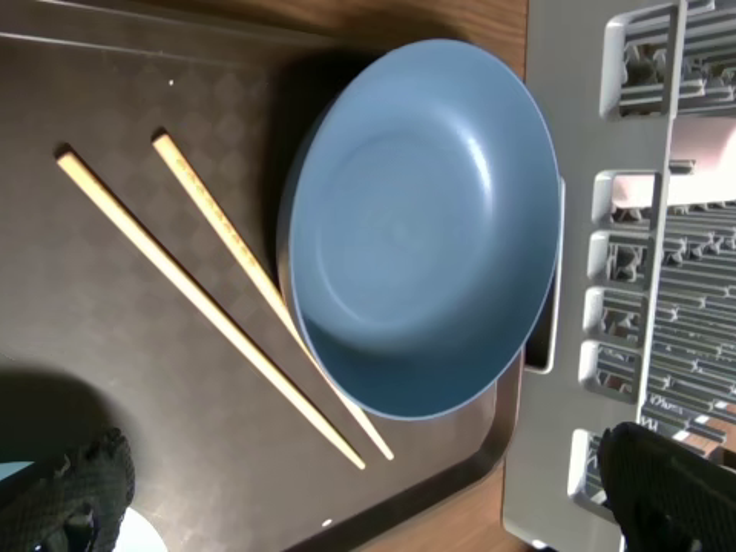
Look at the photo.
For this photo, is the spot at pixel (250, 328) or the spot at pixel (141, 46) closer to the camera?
the spot at pixel (141, 46)

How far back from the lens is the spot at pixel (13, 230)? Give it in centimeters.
approx. 18.9 cm

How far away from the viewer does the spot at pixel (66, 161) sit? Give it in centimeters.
approx. 19.4 cm

